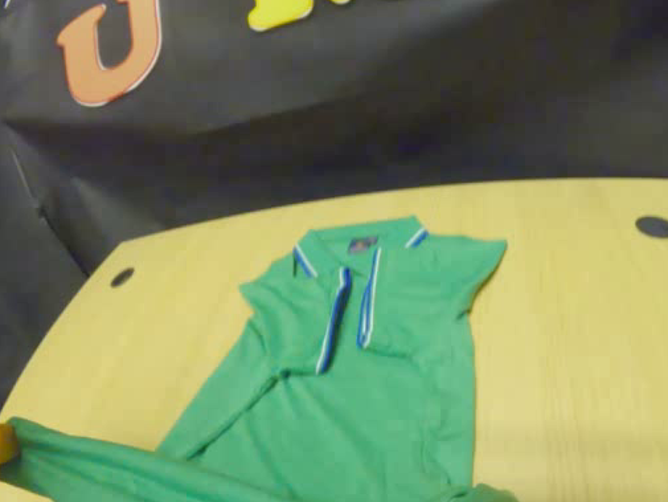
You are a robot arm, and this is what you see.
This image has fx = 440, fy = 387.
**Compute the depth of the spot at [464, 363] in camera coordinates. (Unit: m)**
About 0.327 metres.

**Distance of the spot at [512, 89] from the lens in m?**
About 0.516 metres.

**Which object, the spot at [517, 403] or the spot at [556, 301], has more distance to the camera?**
The spot at [556, 301].

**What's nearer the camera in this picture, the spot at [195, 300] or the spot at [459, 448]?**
The spot at [459, 448].

